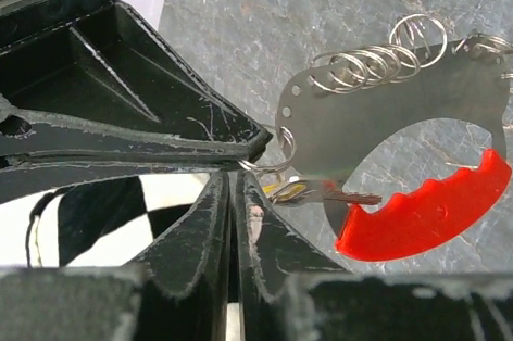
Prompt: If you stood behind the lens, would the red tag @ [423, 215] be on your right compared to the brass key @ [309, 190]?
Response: yes

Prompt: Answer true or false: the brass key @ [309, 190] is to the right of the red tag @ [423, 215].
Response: false

